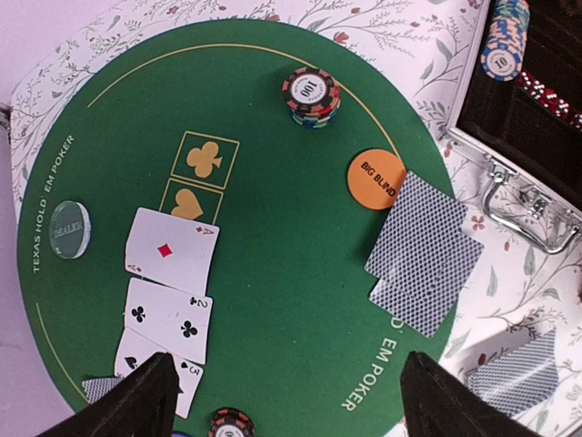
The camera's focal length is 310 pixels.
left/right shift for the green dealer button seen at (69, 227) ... Left by 8.9 in.
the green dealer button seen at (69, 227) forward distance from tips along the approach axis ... 6.7 in.
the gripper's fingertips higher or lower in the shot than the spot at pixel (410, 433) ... Higher.
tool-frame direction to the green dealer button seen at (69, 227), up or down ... Down.
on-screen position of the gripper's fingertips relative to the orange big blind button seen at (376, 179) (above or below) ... Below.
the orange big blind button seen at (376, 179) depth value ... 9.3 in.
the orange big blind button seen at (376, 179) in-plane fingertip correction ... Right by 2.7 in, up by 0.4 in.
